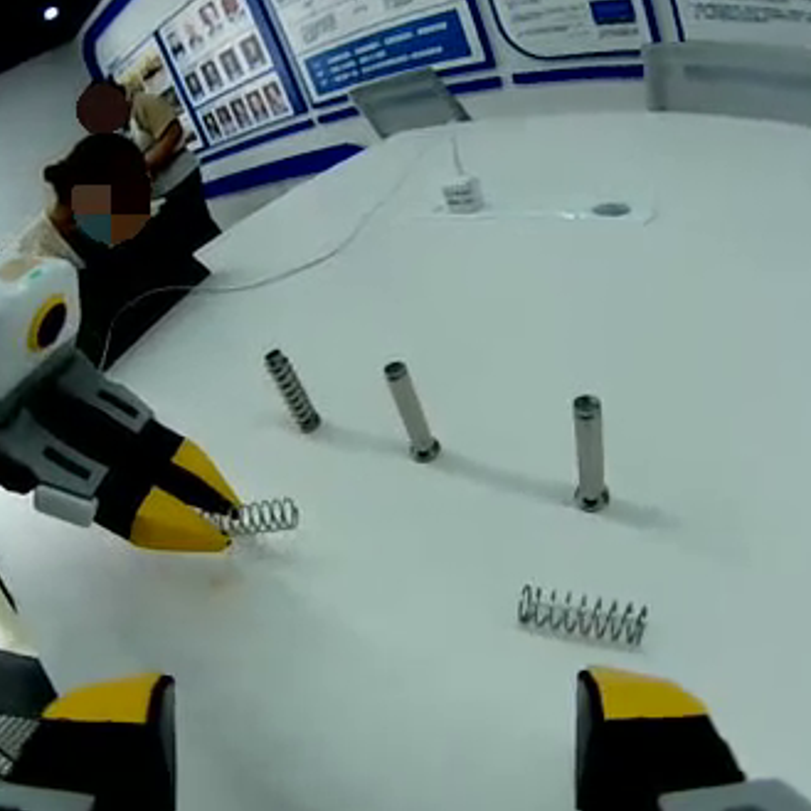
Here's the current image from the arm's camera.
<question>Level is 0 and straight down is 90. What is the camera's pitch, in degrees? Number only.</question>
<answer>37</answer>
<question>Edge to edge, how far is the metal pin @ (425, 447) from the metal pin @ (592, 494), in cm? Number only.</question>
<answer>8</answer>
